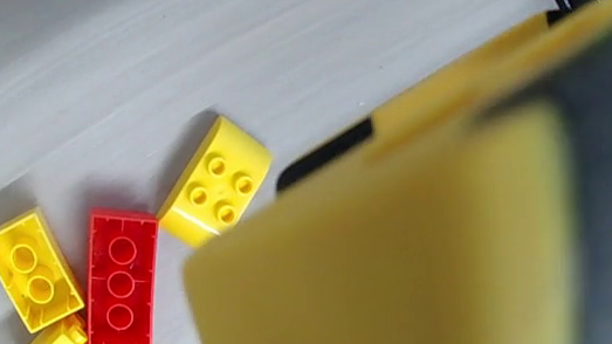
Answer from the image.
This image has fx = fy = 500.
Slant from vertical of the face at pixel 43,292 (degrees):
86°
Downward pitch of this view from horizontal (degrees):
62°
